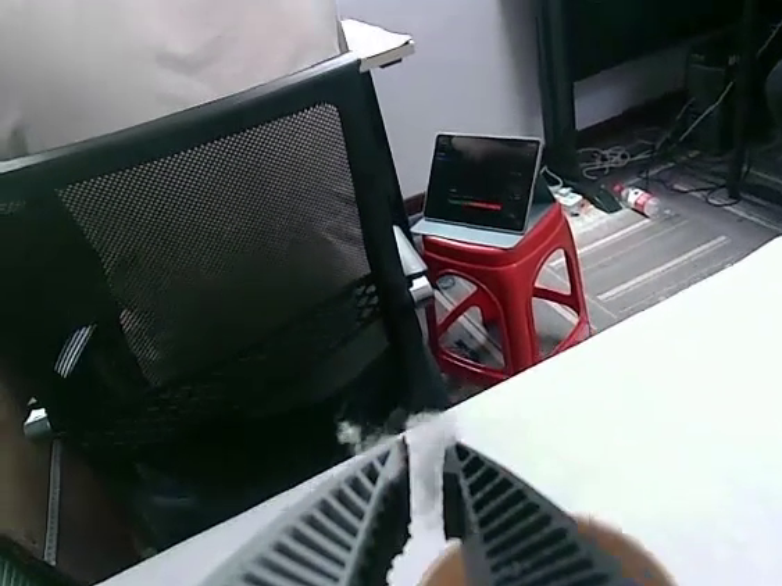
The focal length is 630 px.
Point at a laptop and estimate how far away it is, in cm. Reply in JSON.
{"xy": [486, 193], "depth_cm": 125.8}
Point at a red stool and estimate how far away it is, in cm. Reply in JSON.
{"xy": [502, 274], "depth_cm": 121.6}
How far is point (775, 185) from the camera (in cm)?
196.6
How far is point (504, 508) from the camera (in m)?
0.108
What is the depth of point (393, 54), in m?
1.456
